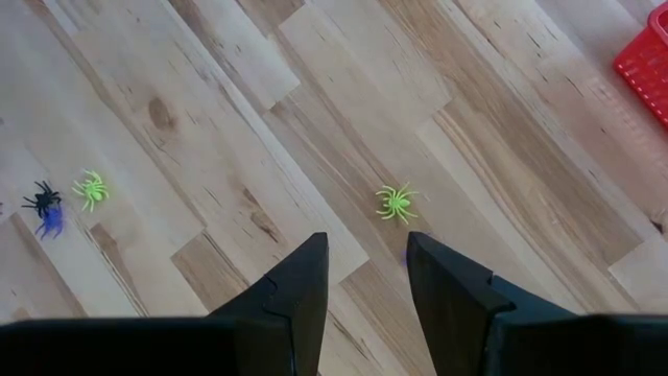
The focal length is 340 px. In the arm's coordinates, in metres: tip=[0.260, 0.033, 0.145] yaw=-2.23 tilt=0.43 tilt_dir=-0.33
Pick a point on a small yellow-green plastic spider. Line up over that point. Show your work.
Small yellow-green plastic spider: pixel (91, 189)
Spot straight below the gripper: (382, 222)
Error right in the picture ≈ -0.248 m
Error up in the picture ≈ 0.025 m
Picture right, in the arm's axes = (cos(yaw), sin(yaw)) = (cos(-2.23), sin(-2.23)) = (-0.612, -0.790)
Picture up, in the arm's axes = (-sin(yaw), cos(yaw)) = (0.790, -0.612)
Move = error right · picture right + error up · picture up = -0.248 · (-0.612, -0.790) + 0.025 · (0.790, -0.612) = (0.172, 0.181) m
Goal = tip + move = (0.260, 0.033) + (0.172, 0.181) = (0.432, 0.214) m
Length of the move = √(0.172² + 0.181²) = 0.250 m
Lined up before moving (within 0.02 m)? 0.250 ≥ 0.02, so no
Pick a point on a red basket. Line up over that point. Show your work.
Red basket: pixel (641, 62)
Spot straight below the gripper: (382, 222)
Error right in the picture ≈ 0.176 m
Error up in the picture ≈ 0.111 m
Picture right, in the arm's axes = (cos(yaw), sin(yaw)) = (cos(-2.23), sin(-2.23)) = (-0.612, -0.790)
Picture up, in the arm's axes = (-sin(yaw), cos(yaw)) = (0.790, -0.612)
Move = error right · picture right + error up · picture up = 0.176 · (-0.612, -0.790) + 0.111 · (0.790, -0.612) = (-0.020, -0.207) m
Goal = tip + move = (0.260, 0.033) + (-0.020, -0.207) = (0.240, -0.174) m
Length of the move = √((-0.020)² + (-0.207)²) = 0.208 m
Lined up before moving (within 0.02 m)? 0.208 ≥ 0.02, so no
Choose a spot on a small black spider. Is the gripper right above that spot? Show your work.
Small black spider: pixel (47, 197)
Spot straight below the gripper: (382, 222)
Error right in the picture ≈ -0.291 m
Error up in the picture ≈ 0.018 m
Picture right, in the arm's axes = (cos(yaw), sin(yaw)) = (cos(-2.23), sin(-2.23)) = (-0.612, -0.790)
Picture up, in the arm's axes = (-sin(yaw), cos(yaw)) = (0.790, -0.612)
Move = error right · picture right + error up · picture up = -0.291 · (-0.612, -0.790) + 0.018 · (0.790, -0.612) = (0.192, 0.219) m
Goal = tip + move = (0.260, 0.033) + (0.192, 0.219) = (0.452, 0.252) m
Length of the move = √(0.192² + 0.219²) = 0.291 m
Lined up (within 0.02 m)? 0.291 ≥ 0.02, so no
